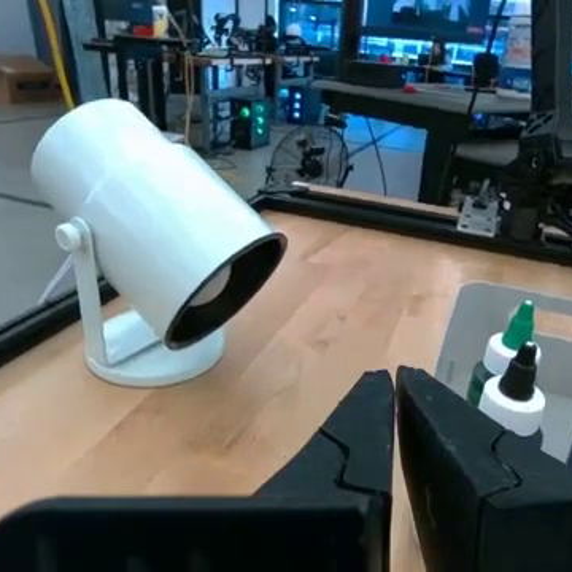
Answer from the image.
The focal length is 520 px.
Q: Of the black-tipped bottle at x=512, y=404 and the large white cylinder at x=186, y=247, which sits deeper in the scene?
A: Comparing the black-tipped bottle at x=512, y=404 with the large white cylinder at x=186, y=247, the object at greater depth is the large white cylinder.
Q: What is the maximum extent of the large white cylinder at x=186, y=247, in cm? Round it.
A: The physical length of the large white cylinder at x=186, y=247 comes to roughly 17 centimeters.
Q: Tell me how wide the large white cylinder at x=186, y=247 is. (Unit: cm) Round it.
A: The real-world width of the large white cylinder at x=186, y=247 is close to 10 centimeters.
